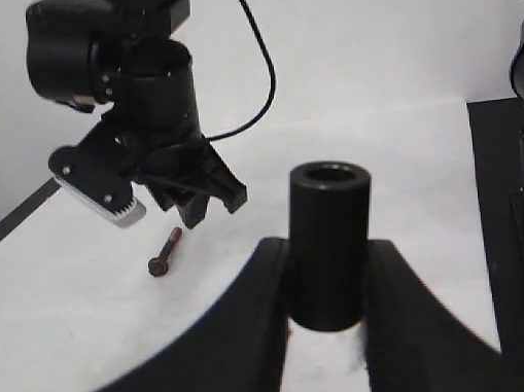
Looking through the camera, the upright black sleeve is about 10.2 cm away.
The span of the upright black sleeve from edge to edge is 1.7 cm.
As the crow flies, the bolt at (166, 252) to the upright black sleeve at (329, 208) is 46.0 cm.
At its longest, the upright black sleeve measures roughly 3.6 cm.
